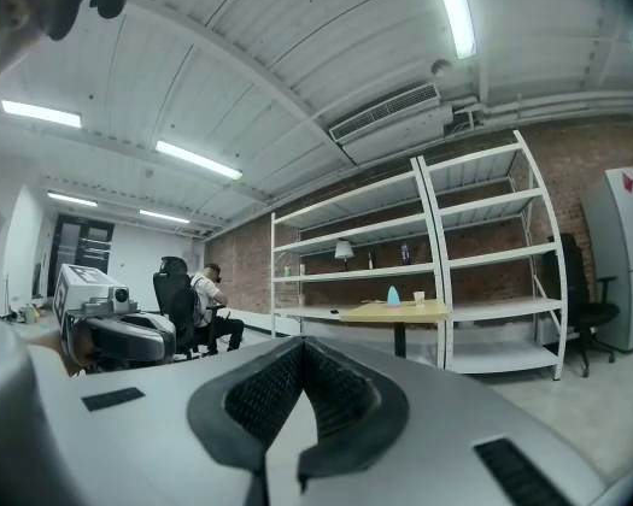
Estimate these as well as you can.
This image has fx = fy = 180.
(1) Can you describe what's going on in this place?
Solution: This is an indoor workspace with a brick wall, a white ceiling with strip lights, and tall white shelving that is mostly empty. A person in a light top and dark trousers sits on the left near a black office chair, and a small table with a few items on it stands in front of the shelves. A gripper with dark, textured fingers fills the foreground.
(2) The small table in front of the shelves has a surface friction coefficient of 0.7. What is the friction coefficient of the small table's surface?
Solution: 0.7
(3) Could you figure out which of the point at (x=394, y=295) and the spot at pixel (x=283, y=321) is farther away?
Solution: the spot at pixel (x=283, y=321)
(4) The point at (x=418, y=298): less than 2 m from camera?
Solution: yes
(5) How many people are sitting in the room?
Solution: One person
